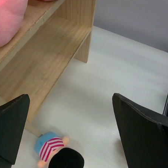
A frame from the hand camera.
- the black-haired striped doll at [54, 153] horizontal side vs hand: Left.
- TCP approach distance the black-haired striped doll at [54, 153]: 2.9 centimeters.
